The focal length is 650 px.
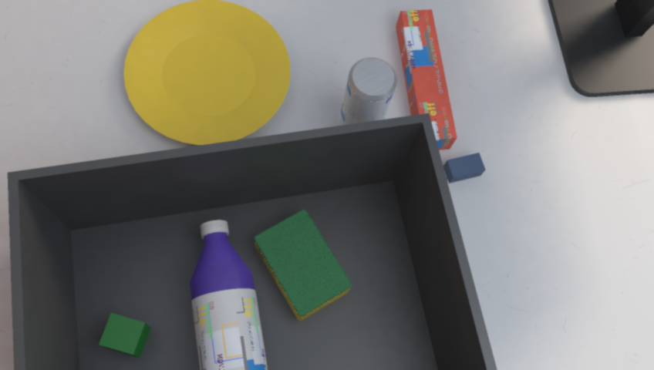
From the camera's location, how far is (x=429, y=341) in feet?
2.425

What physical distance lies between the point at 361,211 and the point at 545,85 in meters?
0.309

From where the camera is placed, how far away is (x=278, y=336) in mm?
728

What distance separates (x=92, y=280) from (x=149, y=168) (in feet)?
0.615

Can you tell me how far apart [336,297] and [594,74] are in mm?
461

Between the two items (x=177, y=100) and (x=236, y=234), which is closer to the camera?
(x=236, y=234)

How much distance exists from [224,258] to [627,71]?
1.929ft

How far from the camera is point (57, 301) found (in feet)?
2.153

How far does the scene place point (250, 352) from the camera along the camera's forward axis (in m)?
0.659

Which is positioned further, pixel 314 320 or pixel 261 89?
pixel 261 89

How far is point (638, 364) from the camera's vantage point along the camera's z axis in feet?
2.468

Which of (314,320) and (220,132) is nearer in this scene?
(314,320)

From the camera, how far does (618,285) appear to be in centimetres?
78.3

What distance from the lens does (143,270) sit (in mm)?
741

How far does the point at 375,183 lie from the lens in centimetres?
79.9

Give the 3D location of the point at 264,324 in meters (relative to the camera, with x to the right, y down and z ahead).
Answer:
(-0.070, 0.155, 0.731)

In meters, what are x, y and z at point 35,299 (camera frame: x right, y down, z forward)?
(-0.263, 0.104, 0.592)
